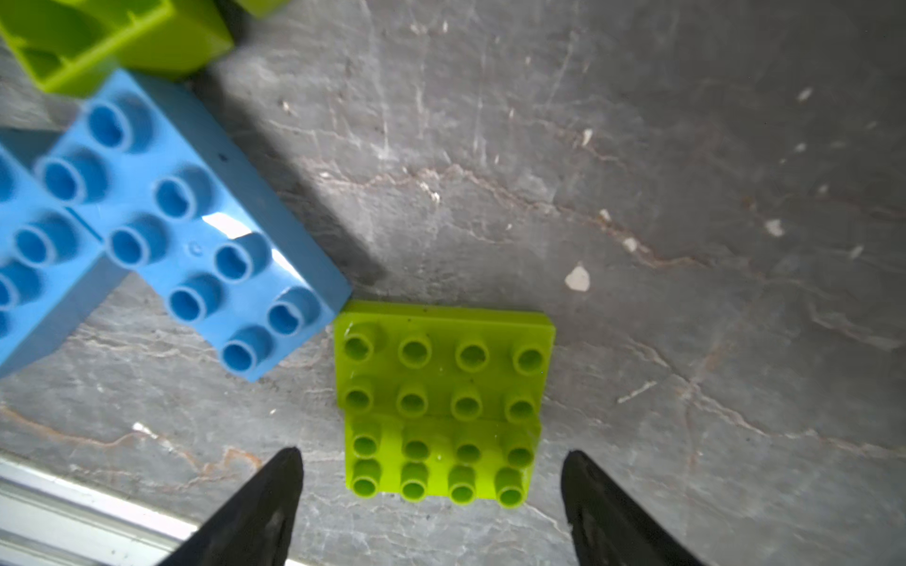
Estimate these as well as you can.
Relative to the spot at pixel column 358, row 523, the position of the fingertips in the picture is higher.
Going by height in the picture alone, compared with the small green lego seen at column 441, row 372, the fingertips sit lower.
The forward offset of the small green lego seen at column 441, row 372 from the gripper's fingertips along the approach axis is 1cm.
